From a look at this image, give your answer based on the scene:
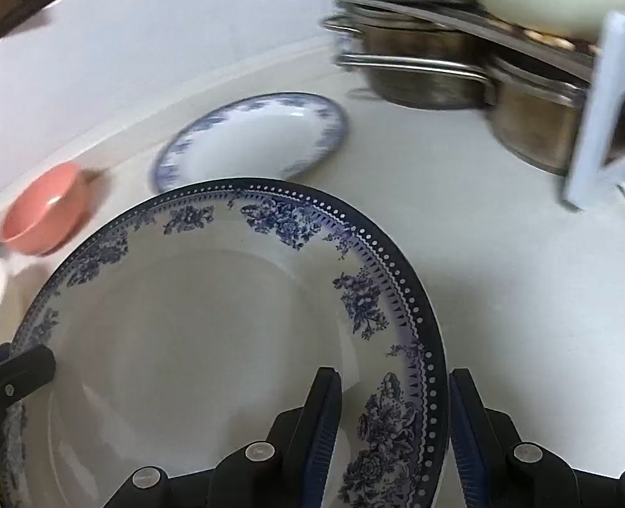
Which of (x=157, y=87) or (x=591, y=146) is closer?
(x=591, y=146)

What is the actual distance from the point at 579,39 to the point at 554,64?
0.04 meters

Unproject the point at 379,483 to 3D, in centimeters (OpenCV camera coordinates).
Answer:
(1.6, 6.3, 9.4)

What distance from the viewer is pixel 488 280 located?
0.23 meters

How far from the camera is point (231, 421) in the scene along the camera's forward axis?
13.7cm

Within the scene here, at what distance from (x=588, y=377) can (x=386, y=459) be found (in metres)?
0.15

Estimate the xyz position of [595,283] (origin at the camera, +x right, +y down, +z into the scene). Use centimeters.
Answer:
(18.6, 1.8, 20.8)

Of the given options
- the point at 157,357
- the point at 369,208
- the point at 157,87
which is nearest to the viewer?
the point at 157,357

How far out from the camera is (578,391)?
165 mm

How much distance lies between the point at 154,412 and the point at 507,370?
180mm

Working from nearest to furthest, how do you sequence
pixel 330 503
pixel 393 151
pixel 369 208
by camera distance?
pixel 330 503
pixel 369 208
pixel 393 151

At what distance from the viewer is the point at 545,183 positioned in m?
0.28

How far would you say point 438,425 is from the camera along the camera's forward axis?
0.10 m

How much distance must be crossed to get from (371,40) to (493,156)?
18.7cm

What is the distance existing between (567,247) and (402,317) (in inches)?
7.41

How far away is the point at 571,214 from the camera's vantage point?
25.3cm

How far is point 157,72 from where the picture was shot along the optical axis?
0.42 m

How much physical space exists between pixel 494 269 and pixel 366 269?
0.448 ft

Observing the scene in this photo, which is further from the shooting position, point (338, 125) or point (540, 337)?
point (338, 125)

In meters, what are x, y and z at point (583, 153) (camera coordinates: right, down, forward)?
(0.177, -0.071, 0.208)

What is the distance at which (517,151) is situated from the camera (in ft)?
1.01

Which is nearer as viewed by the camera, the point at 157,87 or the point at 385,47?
the point at 385,47

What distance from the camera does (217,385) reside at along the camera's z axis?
0.15m
